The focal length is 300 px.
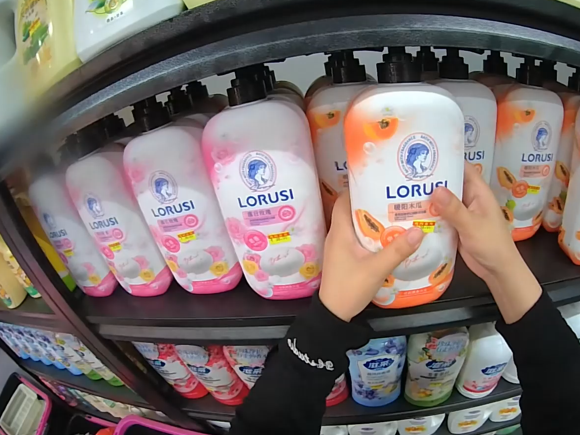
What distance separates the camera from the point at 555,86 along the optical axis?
0.800ft

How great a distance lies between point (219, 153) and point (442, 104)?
194mm

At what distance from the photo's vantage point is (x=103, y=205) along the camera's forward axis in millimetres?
323

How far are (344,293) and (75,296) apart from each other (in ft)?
1.568

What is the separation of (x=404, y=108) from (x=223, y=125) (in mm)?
153

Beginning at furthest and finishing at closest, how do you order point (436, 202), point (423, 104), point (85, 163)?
point (85, 163), point (436, 202), point (423, 104)

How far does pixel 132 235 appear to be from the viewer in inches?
13.84

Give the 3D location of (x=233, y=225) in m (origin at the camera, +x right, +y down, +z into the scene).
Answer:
(-0.059, 0.008, 0.310)

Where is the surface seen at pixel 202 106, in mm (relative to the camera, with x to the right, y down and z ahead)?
(-114, -143, 359)

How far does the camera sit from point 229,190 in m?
0.285

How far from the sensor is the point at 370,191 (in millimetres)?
239

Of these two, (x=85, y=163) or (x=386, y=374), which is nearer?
(x=85, y=163)

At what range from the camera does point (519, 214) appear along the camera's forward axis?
1.028ft

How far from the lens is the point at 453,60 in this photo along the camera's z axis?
0.856 ft

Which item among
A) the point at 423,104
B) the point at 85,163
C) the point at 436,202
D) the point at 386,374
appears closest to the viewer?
the point at 423,104

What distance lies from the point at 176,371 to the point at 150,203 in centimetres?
39.7

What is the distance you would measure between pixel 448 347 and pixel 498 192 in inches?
9.18

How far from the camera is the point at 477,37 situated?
0.493 feet

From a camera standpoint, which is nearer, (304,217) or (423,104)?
(423,104)

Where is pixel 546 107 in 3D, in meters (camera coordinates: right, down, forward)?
(0.299, -0.145, 0.249)

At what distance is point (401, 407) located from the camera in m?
0.497

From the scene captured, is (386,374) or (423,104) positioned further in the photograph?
(386,374)

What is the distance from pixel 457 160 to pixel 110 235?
39.4cm
